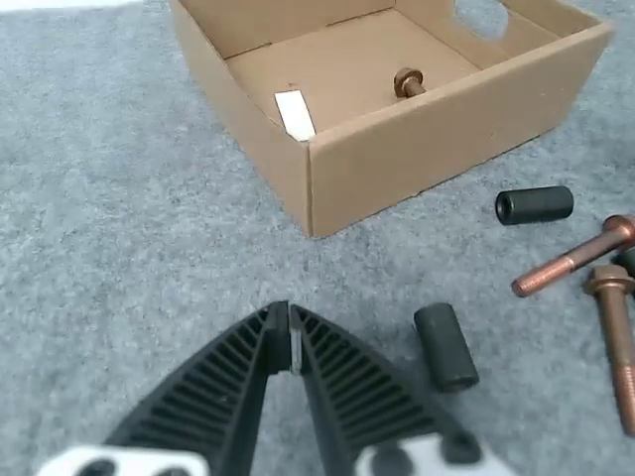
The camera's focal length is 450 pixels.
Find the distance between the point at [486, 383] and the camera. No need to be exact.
The depth is 193 millimeters.
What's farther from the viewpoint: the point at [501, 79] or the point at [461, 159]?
The point at [461, 159] is farther.
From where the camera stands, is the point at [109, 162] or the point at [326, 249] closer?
I'd say the point at [326, 249].
